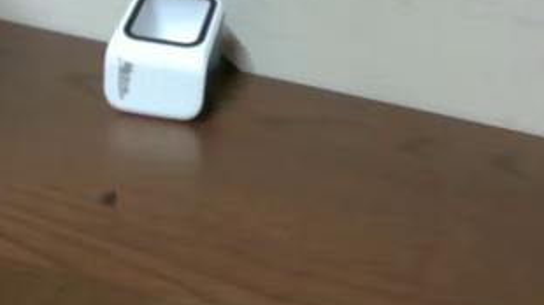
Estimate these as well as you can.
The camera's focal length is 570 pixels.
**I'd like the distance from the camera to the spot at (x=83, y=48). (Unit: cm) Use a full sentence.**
The distance between the lens and the spot at (x=83, y=48) is 64.9 cm.

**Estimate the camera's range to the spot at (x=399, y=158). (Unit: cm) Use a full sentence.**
In this image, the depth of the spot at (x=399, y=158) is roughly 50.3 cm.

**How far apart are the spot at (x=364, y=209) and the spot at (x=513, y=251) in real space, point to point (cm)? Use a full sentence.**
The vector from the spot at (x=364, y=209) to the spot at (x=513, y=251) has a length of 11.4 cm.

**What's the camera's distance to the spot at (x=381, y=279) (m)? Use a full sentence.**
The z-distance from the camera to the spot at (x=381, y=279) is 0.364 m.

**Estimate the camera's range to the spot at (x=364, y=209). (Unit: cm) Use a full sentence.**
The estimated depth of the spot at (x=364, y=209) from the camera is 43.0 cm.

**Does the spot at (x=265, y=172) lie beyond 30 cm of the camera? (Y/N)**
Y

